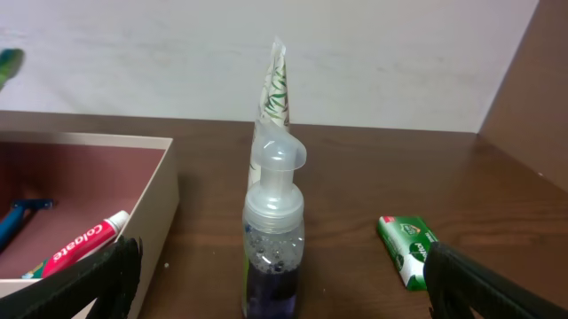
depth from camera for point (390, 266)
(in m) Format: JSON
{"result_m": 0.315}

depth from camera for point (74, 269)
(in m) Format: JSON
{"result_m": 0.070}

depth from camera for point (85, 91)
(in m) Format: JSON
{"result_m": 0.554}

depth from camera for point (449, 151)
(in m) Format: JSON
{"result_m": 0.579}

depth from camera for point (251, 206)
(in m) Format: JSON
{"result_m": 0.190}

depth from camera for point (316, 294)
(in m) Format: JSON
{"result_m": 0.278}

